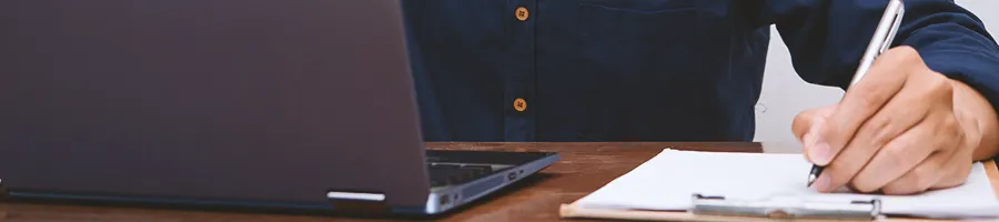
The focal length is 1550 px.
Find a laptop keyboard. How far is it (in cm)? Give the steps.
Pixel: (456, 173)
Edge pixels: (430, 174), (492, 170)
Span in the image = sqrt((492 - 430)**2 + (174 - 170)**2) = 62 px
Physical span ~ 4.0 cm
Depth = focal length * physical span / span in the image = 1550 * 4.0 / 62 = 100.0 cm
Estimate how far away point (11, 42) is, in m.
0.927
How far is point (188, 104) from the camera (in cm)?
89.6
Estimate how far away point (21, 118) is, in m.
0.953
